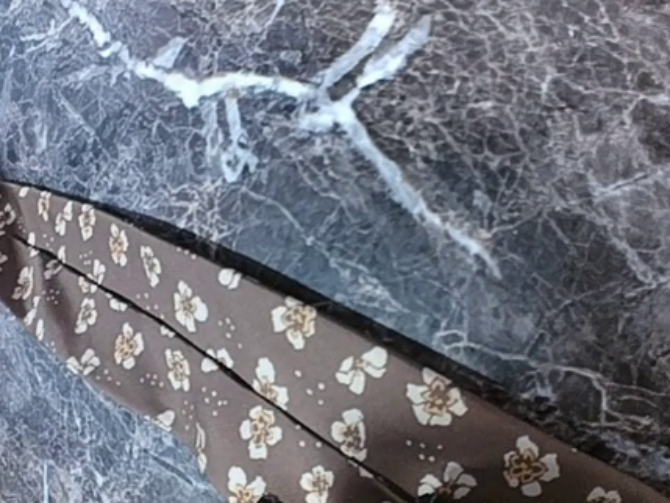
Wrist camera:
- How far is the spot at pixel (x=264, y=385) to the spot at pixel (x=548, y=431)? (Unit: inches)
- 2.4 in.
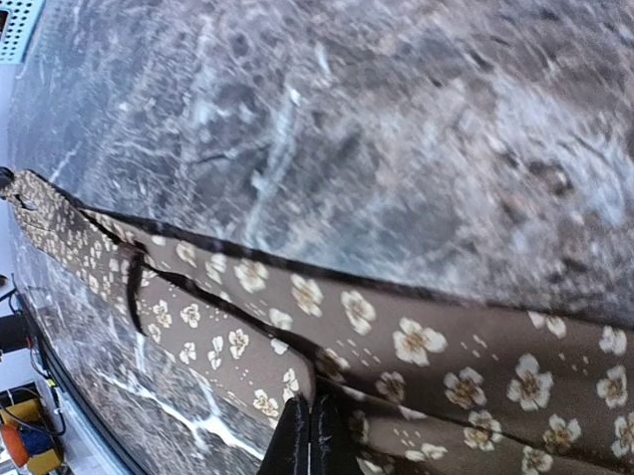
- How far is the spot at pixel (x=86, y=121) to the spot at pixel (x=537, y=288)? (Unit: inches)
- 9.6 in.
